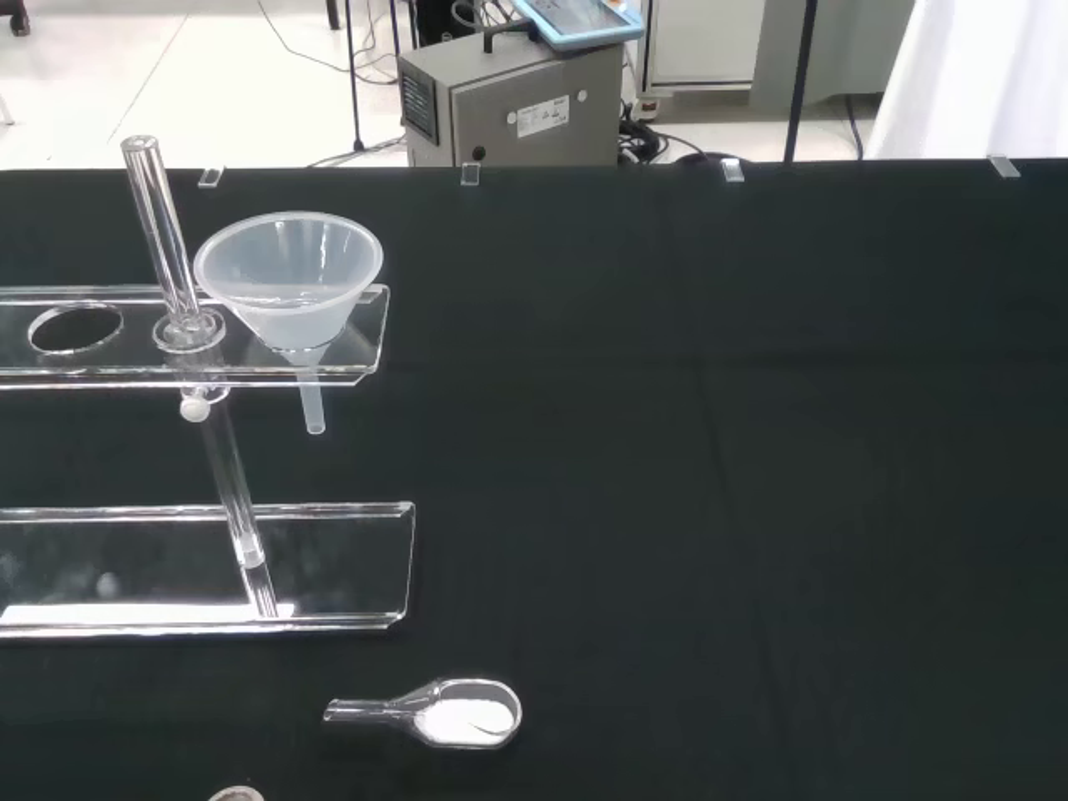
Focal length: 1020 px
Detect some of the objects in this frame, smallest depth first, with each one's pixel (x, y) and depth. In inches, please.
1. clear glass tube: [146, 169]; 18.4 in
2. white plastic funnel: [296, 281]; 20.8 in
3. clear glass scoop: [443, 713]; 21.9 in
4. clear glass tube: [224, 459]; 22.9 in
5. clear acrylic rack: [236, 564]; 25.4 in
6. white curtain: [972, 79]; 57.9 in
7. gray metal box: [523, 102]; 70.8 in

